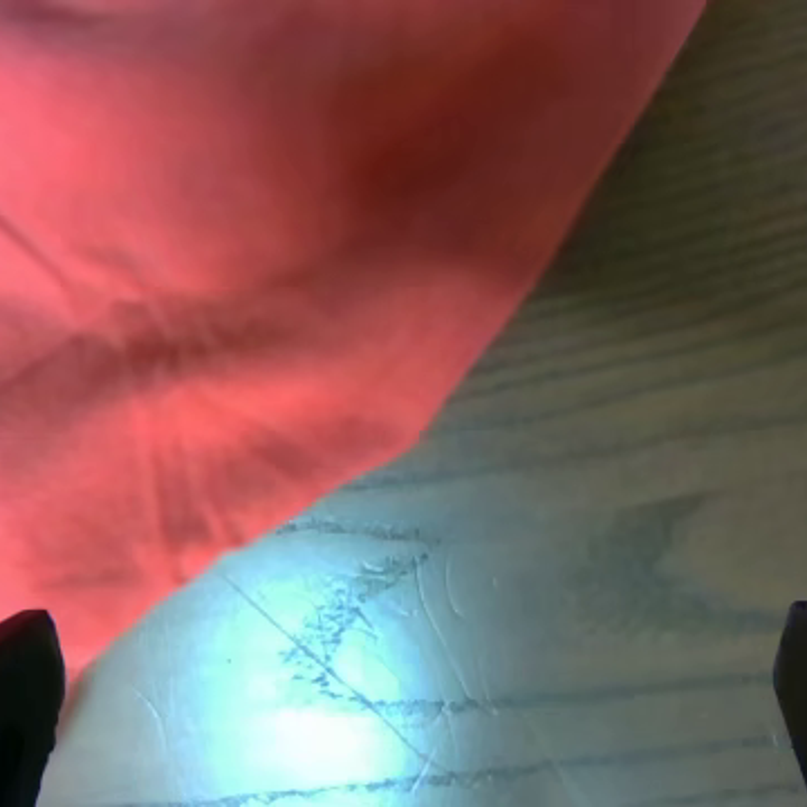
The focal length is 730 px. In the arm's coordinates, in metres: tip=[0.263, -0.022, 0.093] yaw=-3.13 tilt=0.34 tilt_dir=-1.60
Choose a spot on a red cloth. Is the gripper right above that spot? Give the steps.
Red cloth: pixel (133, 238)
Where the gripper would land: (409, 494)
Error right in the image ≈ -0.073 m
Error up in the image ≈ 0.069 m
Image right, in the arm's axes = (cos(yaw), sin(yaw)) = (cos(-3.13), sin(-3.13)) = (-1.000, -0.012)
Image up, in the arm's axes = (-sin(yaw), cos(yaw)) = (0.012, -1.000)
Move = error right * image right + error up * image up = -0.073 * (-1.000, -0.012) + 0.069 * (0.012, -1.000) = (0.074, -0.068) m
Target = tip + move = (0.263, -0.022) + (0.074, -0.068) = (0.337, -0.090) m
Distance to move = sqrt(0.074^2 + (-0.068)^2) = 0.100 m
Lined up (within 0.02 m)? 0.100 >= 0.02, so no
